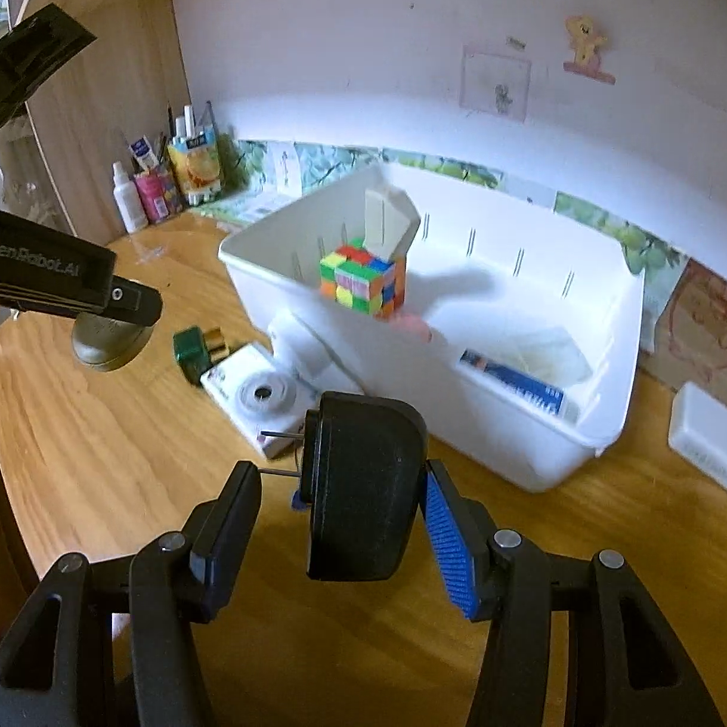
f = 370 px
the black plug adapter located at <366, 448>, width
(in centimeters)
The black plug adapter located at <366, 448>: about 3.8 centimeters.
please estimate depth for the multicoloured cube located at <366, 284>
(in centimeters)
About 28.1 centimeters from the camera.
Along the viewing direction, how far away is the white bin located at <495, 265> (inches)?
The white bin located at <495, 265> sits about 14.5 inches away.
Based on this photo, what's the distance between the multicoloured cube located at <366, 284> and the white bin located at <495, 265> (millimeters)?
roughly 182 millimeters
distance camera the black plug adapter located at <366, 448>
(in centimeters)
Somewhere near 10.5 centimeters.
